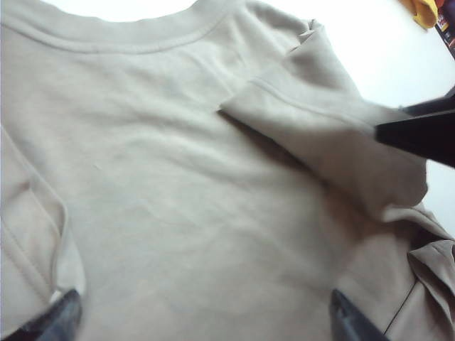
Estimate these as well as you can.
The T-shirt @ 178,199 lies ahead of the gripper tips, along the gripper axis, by 11.7 centimetres.
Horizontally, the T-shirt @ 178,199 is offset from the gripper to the left.
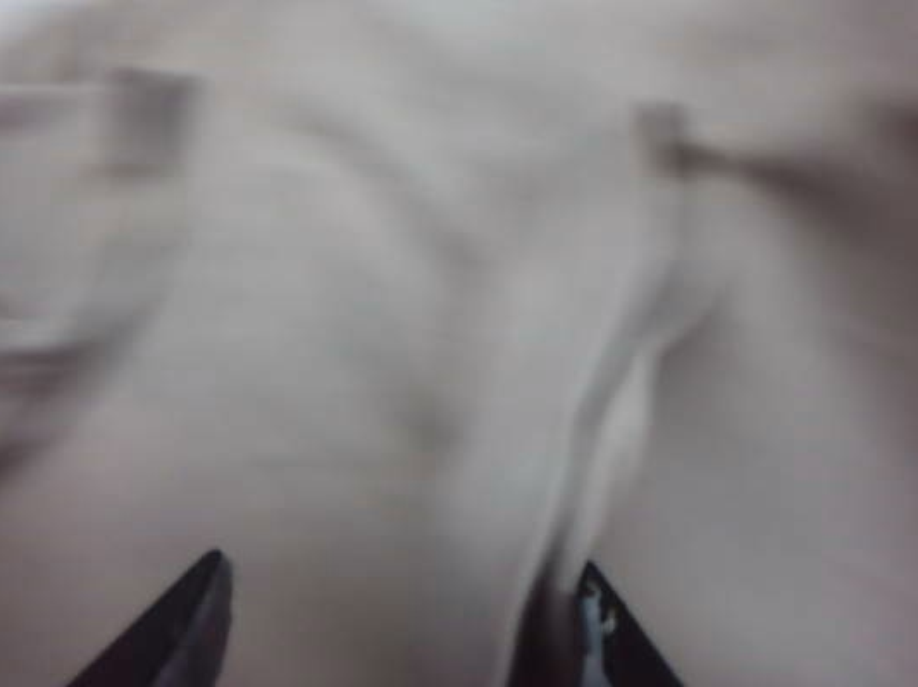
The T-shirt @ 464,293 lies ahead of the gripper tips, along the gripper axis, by 10.6 centimetres.
